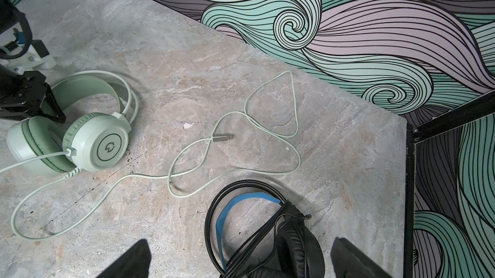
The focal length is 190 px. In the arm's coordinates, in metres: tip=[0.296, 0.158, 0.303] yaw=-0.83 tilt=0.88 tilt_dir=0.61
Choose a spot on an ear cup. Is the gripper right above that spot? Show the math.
Ear cup: pixel (39, 127)
Spot straight below the gripper: (217, 234)
Gap right in the picture ≈ -0.297 m
Gap up in the picture ≈ 0.154 m
Picture right, in the arm's axes = (cos(yaw), sin(yaw)) = (cos(-0.83), sin(-0.83)) = (0.675, -0.738)
Picture up, in the arm's axes = (-sin(yaw), cos(yaw)) = (0.738, 0.675)
Move = gap right × picture right + gap up × picture up = -0.297 × (0.675, -0.738) + 0.154 × (0.738, 0.675) = (-0.087, 0.323) m
Target = tip + move = (0.296, 0.158) + (-0.087, 0.323) = (0.209, 0.481) m
Length of the move = √((-0.087)² + 0.323²) = 0.335 m
Lined up (within 0.02 m)? 0.335 ≥ 0.02, so no
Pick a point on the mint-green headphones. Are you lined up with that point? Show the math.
Mint-green headphones: pixel (95, 137)
Spot straight below the gripper: (217, 234)
Gap right in the picture ≈ -0.213 m
Gap up in the picture ≈ 0.143 m
Picture right, in the arm's axes = (cos(yaw), sin(yaw)) = (cos(-0.83), sin(-0.83)) = (0.675, -0.738)
Picture up, in the arm's axes = (-sin(yaw), cos(yaw)) = (0.738, 0.675)
Move = gap right × picture right + gap up × picture up = -0.213 × (0.675, -0.738) + 0.143 × (0.738, 0.675) = (-0.038, 0.254) m
Target = tip + move = (0.296, 0.158) + (-0.038, 0.254) = (0.258, 0.412) m
Length of the move = √((-0.038)² + 0.254²) = 0.257 m
Lined up (within 0.02 m)? 0.257 ≥ 0.02, so no
